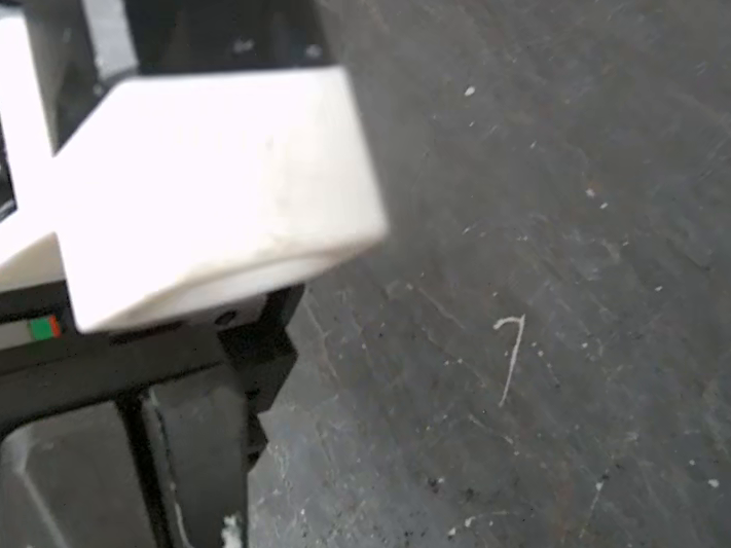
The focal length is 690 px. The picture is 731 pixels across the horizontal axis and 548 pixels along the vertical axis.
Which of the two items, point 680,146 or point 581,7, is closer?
point 680,146

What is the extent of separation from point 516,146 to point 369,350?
0.725ft

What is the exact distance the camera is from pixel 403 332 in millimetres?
533

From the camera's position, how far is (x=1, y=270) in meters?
0.107

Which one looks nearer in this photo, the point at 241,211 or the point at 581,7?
the point at 241,211

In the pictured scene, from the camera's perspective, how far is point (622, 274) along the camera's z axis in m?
0.583

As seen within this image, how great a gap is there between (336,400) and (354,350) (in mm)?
38

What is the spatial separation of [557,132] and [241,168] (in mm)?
597

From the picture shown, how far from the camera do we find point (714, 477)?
529mm

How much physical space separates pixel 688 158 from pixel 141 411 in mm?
608

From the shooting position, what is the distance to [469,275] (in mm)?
561

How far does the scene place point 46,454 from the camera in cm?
11.3

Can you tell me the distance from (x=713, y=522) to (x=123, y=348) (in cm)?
49.0

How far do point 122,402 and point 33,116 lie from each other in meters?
0.059

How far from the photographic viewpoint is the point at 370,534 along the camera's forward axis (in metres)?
0.473

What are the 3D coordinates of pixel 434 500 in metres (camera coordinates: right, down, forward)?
(0.040, 0.140, 0.489)

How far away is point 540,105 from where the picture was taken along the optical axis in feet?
2.099

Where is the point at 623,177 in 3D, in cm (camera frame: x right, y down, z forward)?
(20.8, -7.8, 62.1)

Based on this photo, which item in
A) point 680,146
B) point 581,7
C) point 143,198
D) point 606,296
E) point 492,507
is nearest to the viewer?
point 143,198

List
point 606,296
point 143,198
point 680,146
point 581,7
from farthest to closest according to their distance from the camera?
point 581,7 → point 680,146 → point 606,296 → point 143,198

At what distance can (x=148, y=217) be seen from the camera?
0.066 metres

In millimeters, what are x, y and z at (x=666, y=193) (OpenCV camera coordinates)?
(240, -65, 620)

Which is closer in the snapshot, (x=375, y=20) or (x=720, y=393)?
(x=720, y=393)
